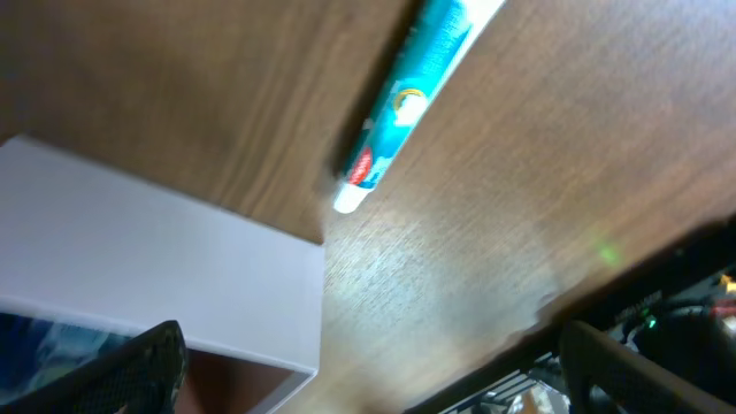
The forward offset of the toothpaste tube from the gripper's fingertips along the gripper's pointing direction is 0.107 m.
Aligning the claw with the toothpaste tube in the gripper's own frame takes 0.037 m right and 0.076 m up.
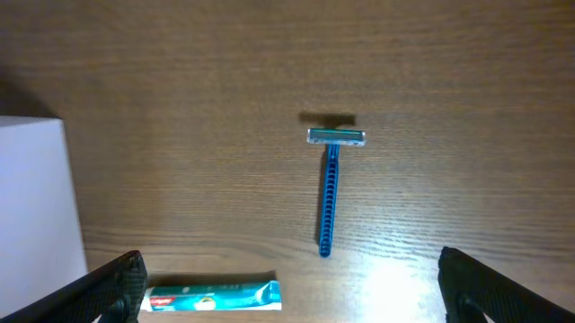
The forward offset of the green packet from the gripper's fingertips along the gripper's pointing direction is 0.122 m.
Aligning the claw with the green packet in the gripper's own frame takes 0.029 m left and 0.158 m down.
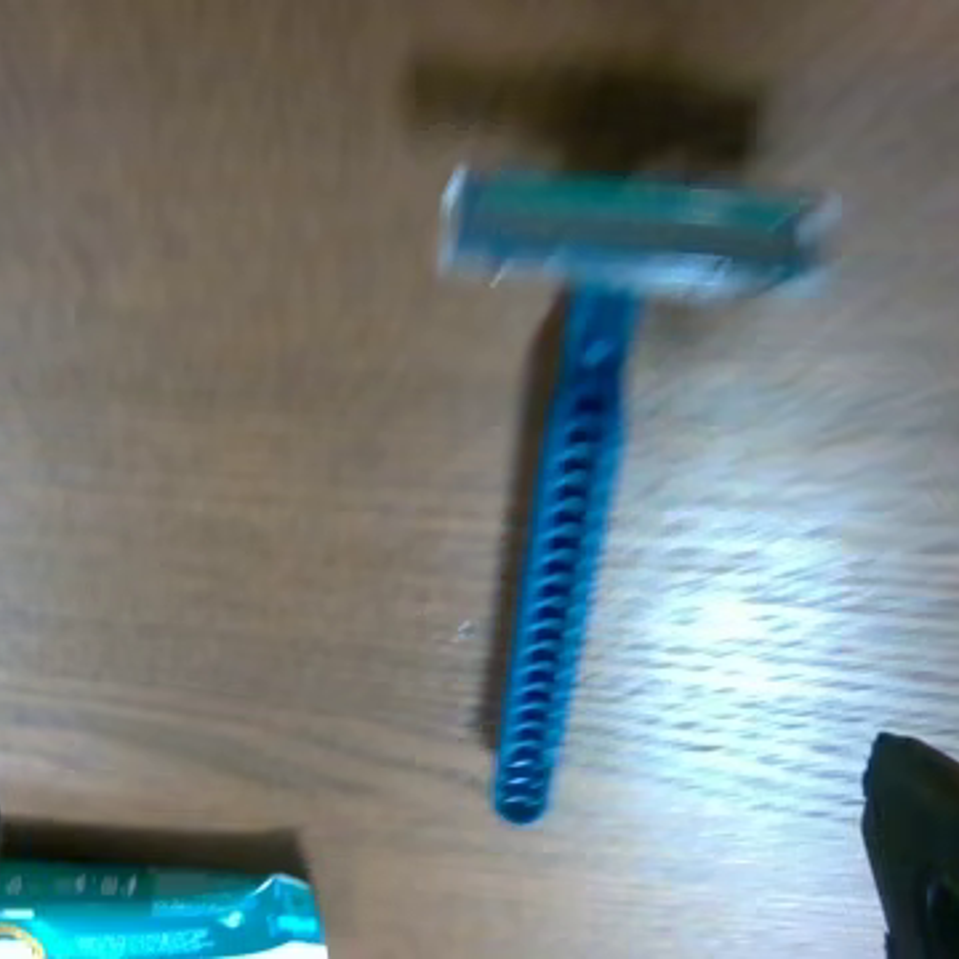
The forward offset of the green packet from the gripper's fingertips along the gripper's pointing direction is 0.058 m.
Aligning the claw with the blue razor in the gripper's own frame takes 0.026 m right and 0.055 m up.
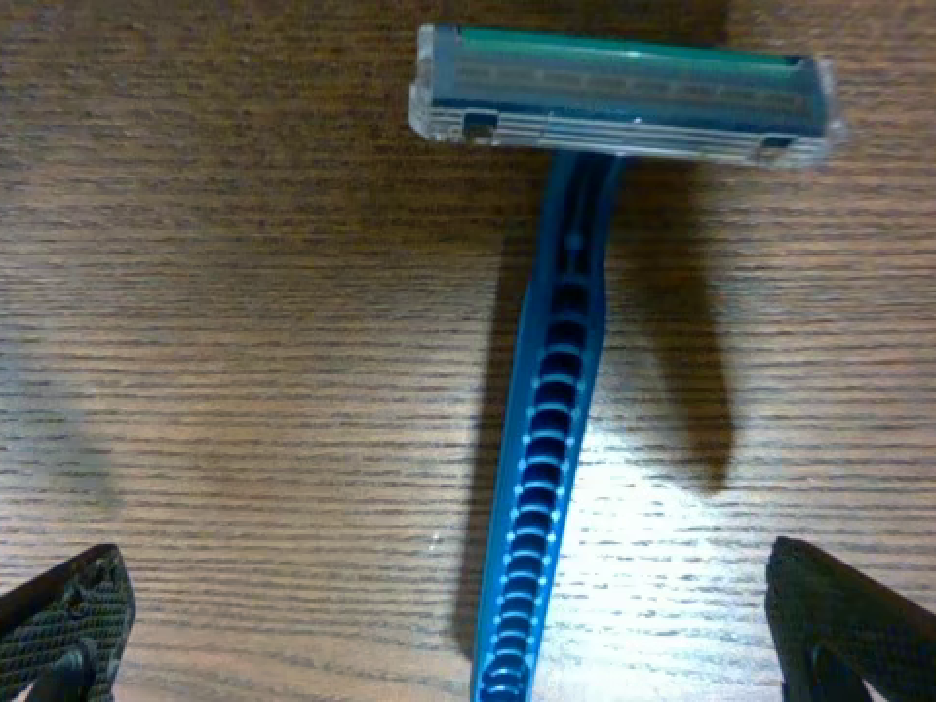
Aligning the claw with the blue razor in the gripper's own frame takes 0.016 m right and 0.068 m up.
